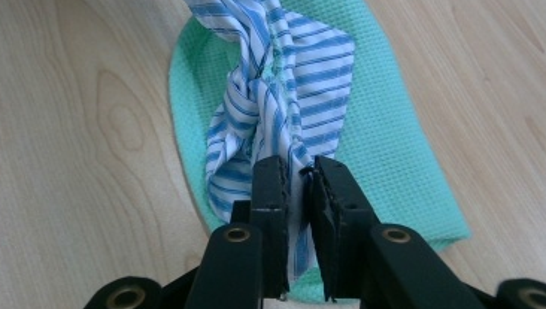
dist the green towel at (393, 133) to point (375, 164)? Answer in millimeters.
About 18mm apart.

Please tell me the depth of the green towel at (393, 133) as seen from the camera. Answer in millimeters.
Roughly 158mm.

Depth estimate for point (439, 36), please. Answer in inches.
8.5in or so.

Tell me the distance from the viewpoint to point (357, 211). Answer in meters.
I'd estimate 0.068m.

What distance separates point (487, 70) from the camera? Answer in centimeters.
Roughly 21.5cm from the viewpoint.

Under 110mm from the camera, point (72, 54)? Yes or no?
No.

